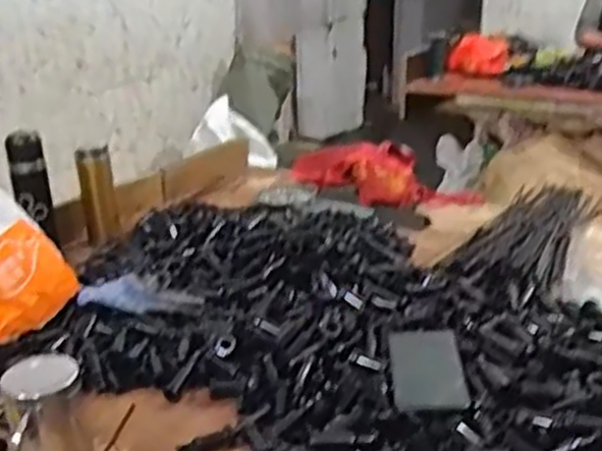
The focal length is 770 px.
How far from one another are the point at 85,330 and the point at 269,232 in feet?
1.077

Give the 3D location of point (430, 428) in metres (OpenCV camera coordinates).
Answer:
(0.123, 0.195, 0.731)

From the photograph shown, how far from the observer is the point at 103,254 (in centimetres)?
131.7

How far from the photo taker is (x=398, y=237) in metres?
1.329

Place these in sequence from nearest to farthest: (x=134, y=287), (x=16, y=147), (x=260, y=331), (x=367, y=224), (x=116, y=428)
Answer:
(x=116, y=428)
(x=260, y=331)
(x=134, y=287)
(x=16, y=147)
(x=367, y=224)

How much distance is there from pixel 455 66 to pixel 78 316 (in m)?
1.916

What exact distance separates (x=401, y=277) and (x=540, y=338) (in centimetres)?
23.7

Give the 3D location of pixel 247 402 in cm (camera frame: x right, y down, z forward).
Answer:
(-6.4, 20.8, 88.0)

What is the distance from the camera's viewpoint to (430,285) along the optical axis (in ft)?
3.543

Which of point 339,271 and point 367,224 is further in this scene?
point 367,224

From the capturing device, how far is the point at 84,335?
1008 millimetres

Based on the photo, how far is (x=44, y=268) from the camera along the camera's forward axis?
1.075 metres

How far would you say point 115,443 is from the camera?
82.3 cm

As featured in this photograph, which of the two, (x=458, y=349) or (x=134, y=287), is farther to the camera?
(x=134, y=287)

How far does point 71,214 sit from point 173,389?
0.562 metres

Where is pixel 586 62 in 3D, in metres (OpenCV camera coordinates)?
(0.881, -0.496, 2.541)

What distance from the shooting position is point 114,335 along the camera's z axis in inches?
38.99

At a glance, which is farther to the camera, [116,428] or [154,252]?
[154,252]

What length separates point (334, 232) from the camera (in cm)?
123.7

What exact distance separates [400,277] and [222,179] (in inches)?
25.29

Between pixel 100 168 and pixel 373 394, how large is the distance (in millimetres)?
735

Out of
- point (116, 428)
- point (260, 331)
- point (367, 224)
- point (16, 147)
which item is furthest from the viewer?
point (367, 224)

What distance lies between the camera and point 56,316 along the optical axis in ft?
3.470
